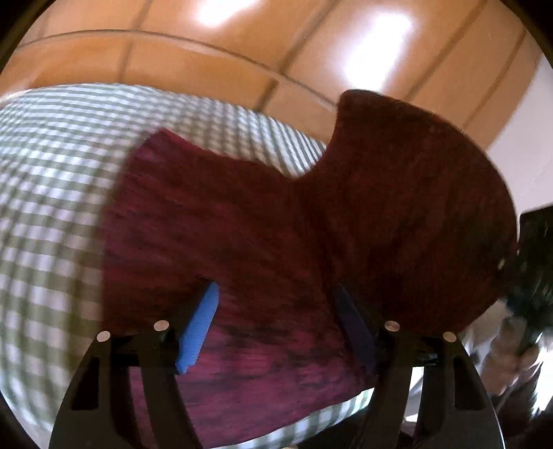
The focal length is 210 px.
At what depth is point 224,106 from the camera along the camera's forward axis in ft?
1.311

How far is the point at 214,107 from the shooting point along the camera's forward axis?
1.237 ft

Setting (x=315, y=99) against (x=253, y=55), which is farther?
(x=315, y=99)

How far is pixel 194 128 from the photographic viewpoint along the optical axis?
30.0 centimetres

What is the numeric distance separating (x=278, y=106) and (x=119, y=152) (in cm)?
41.3

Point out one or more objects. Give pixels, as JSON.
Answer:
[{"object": "green-and-white checked bedcover", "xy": [52, 193]}, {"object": "red patterned garment", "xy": [408, 214]}, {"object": "glossy wooden panelled headboard", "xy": [214, 48]}]

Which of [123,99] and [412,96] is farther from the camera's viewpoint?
[412,96]

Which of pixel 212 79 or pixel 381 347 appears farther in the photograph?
pixel 212 79

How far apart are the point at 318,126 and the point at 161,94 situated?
421mm

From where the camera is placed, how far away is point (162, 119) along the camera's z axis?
10.76 inches

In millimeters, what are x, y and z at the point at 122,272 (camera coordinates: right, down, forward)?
(-114, 32, 126)

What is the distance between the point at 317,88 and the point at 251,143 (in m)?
0.275

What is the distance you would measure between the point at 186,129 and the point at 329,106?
0.398 m

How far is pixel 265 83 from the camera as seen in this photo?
0.424 meters

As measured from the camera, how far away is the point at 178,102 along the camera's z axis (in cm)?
32.9

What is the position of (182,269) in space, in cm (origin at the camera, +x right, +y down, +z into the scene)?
(-6.9, 2.9, 14.4)

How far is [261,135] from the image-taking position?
40.0cm

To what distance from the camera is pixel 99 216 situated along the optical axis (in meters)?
0.142
